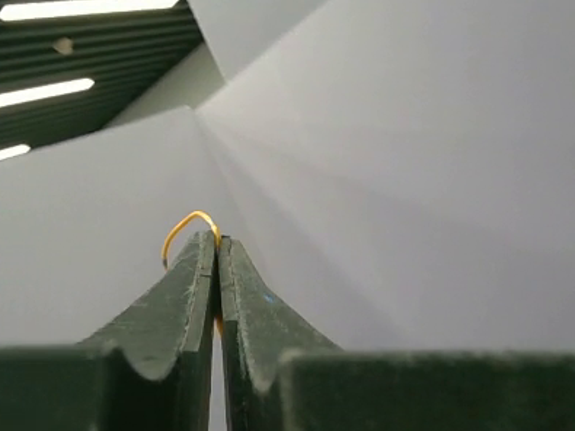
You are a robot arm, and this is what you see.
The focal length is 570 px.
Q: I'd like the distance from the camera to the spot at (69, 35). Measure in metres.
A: 3.275 metres
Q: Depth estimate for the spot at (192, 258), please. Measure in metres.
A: 0.120 metres
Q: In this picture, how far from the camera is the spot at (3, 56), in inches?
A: 121.3 inches
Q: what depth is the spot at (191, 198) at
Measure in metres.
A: 1.013 metres
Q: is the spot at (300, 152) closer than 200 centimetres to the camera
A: Yes
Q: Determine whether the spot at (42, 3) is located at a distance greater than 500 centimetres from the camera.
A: No
